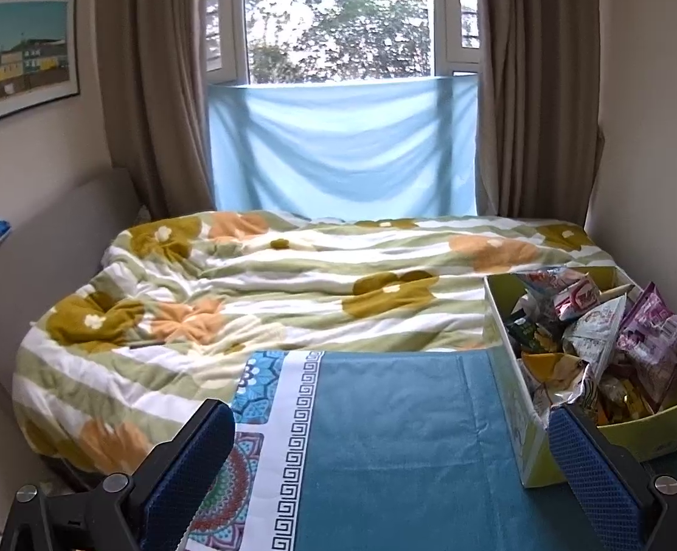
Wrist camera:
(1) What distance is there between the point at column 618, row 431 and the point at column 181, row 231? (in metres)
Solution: ~1.40 m
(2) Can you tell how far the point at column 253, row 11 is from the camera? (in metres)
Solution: ~1.36 m
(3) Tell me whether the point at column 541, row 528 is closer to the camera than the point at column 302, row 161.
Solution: yes
